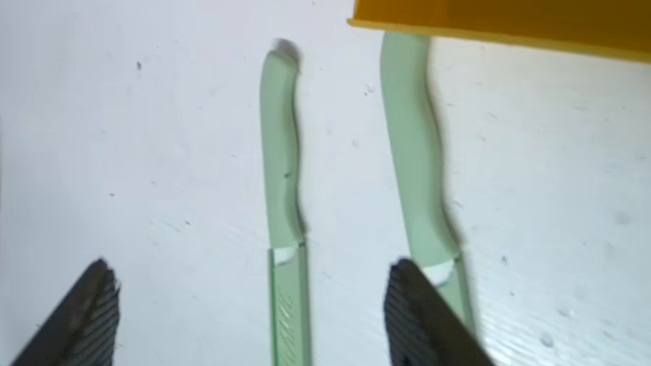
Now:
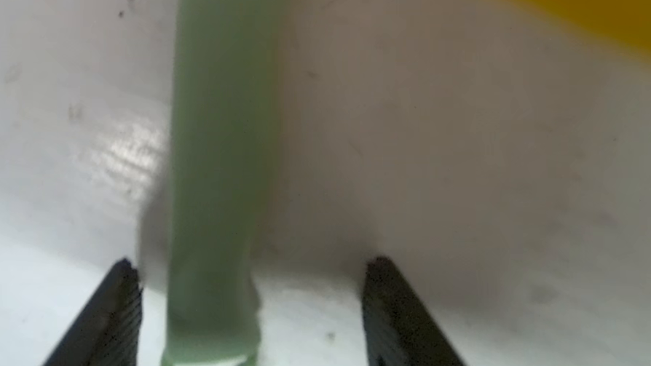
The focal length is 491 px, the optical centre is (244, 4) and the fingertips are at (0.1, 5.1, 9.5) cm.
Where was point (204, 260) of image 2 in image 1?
[417, 204]
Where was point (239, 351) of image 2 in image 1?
[449, 257]
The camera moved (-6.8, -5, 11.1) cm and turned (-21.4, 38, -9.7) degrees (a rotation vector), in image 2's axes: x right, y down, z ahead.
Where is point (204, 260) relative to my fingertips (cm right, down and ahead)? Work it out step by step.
Same point in image 1: (417, 204)
Lens distortion: small
With the camera's turn undone = (417, 204) rotated by (21.4, -38, 9.7) degrees = (57, 3)
Parallax in y = 3 − 260 = -257 px
Pixels from centre = 3 − 4 = -1 px
Depth = (focal length × move down − pixels from centre × move ahead) / parallax = (491 × (-5) − (-1) × 11.1) / (-257) = (-2455 − (-11.1)) / (-257) = -2443.9 / (-257) = 9.5 cm
Right of the camera ≈ -0.8 cm
Down from the camera ≈ 4.6 cm
Offset = (right, down, depth) − fingertips = (-0.8, 4.6, 9.5) − (0.1, 5.1, 9.5) = (-0.9, -0.5, 0.0) cm
Is that point where the fingertips would close? yes
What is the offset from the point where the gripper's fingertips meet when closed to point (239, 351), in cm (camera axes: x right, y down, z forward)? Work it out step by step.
Same point in image 1: (449, 257)
Lens distortion: small
With the camera's turn undone = (449, 257) rotated by (21.4, -38, 9.7) degrees = (78, 47)
Parallax in y = 47 − 351 = -304 px
Pixels from centre = 47 − 4 = 43 px
Depth = (focal length × move down − pixels from centre × move ahead) / parallax = (491 × (-5) − 43 × 11.1) / (-304) = (-2455 − 477.3) / (-304) = -2932.3 / (-304) = 9.6 cm
Right of the camera ≈ -0.1 cm
Down from the camera ≈ 6.4 cm
Offset = (right, down, depth) − fingertips = (-0.1, 6.4, 9.6) − (0.1, 5.1, 9.5) = (-0.2, 1.3, 0.1) cm
Is that point where the fingertips would close? maybe
